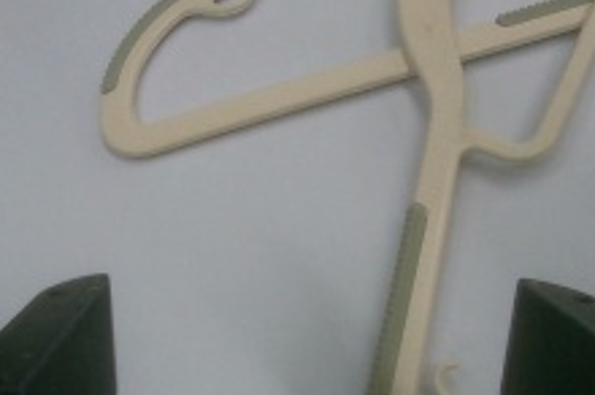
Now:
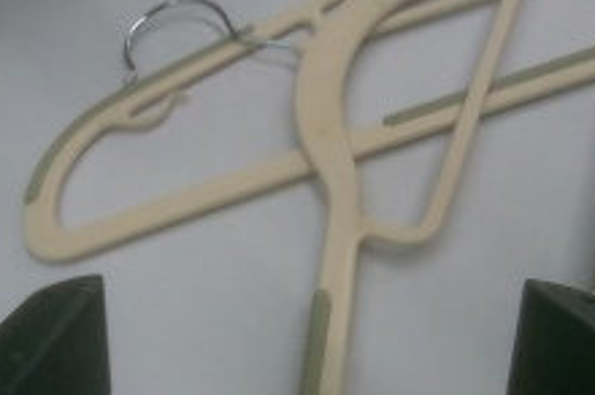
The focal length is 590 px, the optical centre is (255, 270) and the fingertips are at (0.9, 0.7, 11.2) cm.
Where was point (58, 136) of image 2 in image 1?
[137, 22]
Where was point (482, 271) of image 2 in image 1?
out of view
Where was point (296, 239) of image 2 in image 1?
[392, 146]
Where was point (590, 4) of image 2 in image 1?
out of view
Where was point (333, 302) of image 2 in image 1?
[429, 218]
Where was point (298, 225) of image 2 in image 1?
[395, 132]
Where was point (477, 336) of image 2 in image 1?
[584, 265]
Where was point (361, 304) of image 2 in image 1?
[457, 223]
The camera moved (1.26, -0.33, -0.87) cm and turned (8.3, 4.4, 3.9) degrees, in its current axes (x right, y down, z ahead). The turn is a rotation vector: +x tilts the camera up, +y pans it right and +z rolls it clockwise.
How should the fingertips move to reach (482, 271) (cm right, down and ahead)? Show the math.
Same point in image 1: out of view, so can't triangulate
Estimated depth ~ 18.4 cm
Right of the camera = (x - centre x) * depth / focal length = (482 - 255) * 18.4 / 590 = 7.1 cm
Down from the camera = (y - centre y) * depth / focal length = (271 - 270) * 18.4 / 590 = 0.0 cm
From the fingertips = (right, down, depth) - fingertips = (7.1, 0.0, 18.4) - (0.9, 0.7, 11.2) = (6.2, -0.7, 7.2) cm
Would closing now pinch that exact spot? no
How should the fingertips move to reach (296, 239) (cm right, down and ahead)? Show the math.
Same point in image 1: (392, 146)
Lens distortion: small
Without the rotation = (392, 146) rotated by (-8.3, -4.4, -3.9) degrees = (337, 227)
Parallax in x = 337 - 296 = 41 px
Pixels from centre = 337 - 255 = 82 px
Depth = (focal length * move right - pixels from centre * move ahead) / parallax = (590 * 1.26 - 82 * (-0.87)) / 41 = (743.4 - (-71.34)) / 41 = 814.74 / 41 = 19.9 cm
Right of the camera = (x - centre x) * depth / focal length = (296 - 255) * 19.9 / 590 = 1.4 cm
Down from the camera = (y - centre y) * depth / focal length = (239 - 270) * 19.9 / 590 = -1.0 cm
From the fingertips = (right, down, depth) - fingertips = (1.4, -1.0, 19.9) - (0.9, 0.7, 11.2) = (0.5, -1.7, 8.7) cm
Would closing now pinch that exact spot? no
